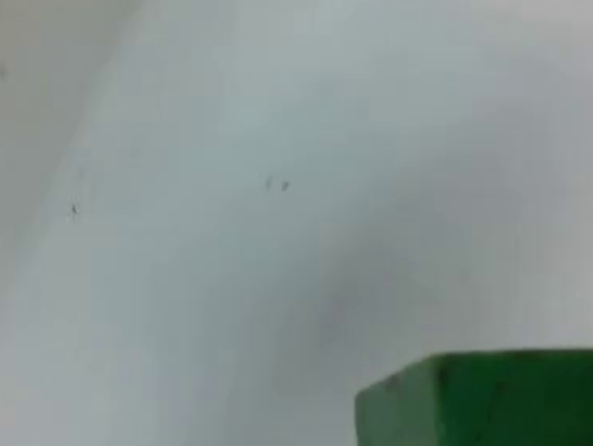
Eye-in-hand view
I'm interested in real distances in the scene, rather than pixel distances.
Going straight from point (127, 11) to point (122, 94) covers 2.9 centimeters.
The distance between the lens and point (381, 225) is 29.5 centimeters.
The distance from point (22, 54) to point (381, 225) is 12.1 centimeters.
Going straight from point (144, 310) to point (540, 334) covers 11.7 centimeters.
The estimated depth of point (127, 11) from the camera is 30.7 centimeters.
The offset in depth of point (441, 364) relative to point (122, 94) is -19.8 centimeters.
